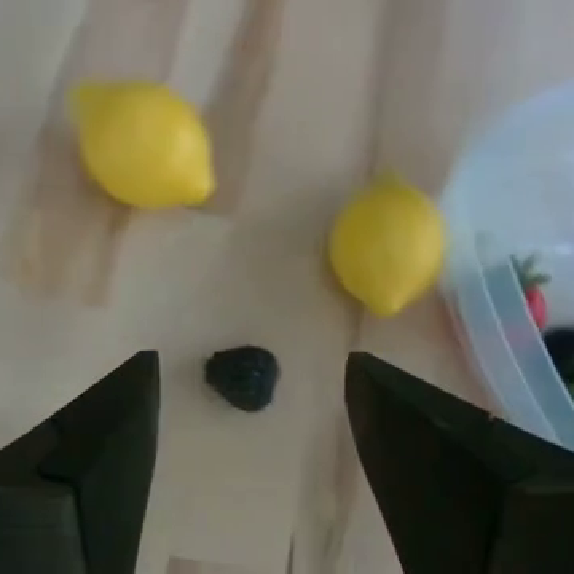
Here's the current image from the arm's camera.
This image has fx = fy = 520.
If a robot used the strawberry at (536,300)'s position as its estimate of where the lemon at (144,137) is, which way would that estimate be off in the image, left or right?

Right

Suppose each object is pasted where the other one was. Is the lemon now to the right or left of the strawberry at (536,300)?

Right

